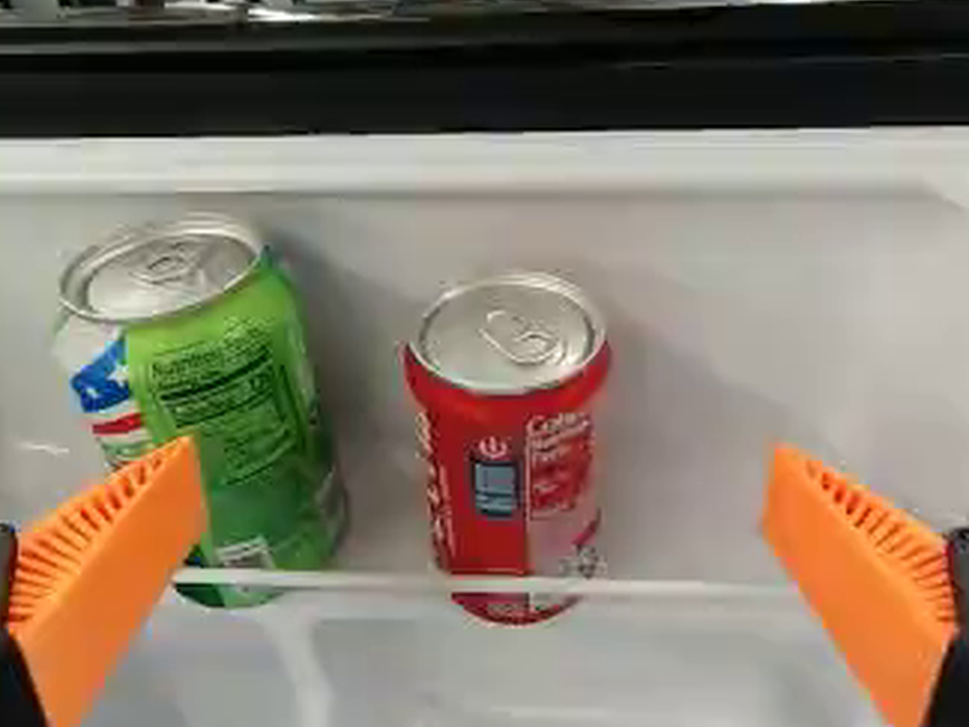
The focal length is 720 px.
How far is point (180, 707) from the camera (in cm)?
31.0
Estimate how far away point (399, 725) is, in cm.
34.6
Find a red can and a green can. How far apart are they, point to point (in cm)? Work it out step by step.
Red can: pixel (506, 360), depth ≈ 18.6 cm
Green can: pixel (180, 330), depth ≈ 18.0 cm
Gap in the image plane ≈ 8.3 cm
Depth gap = 18.6 − 18.0 = 0.6 cm
Total distance = √(gap in the image plane² + depth gap²) = √(8.3² + 0.6²) = 8.3 cm
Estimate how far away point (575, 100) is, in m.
0.194
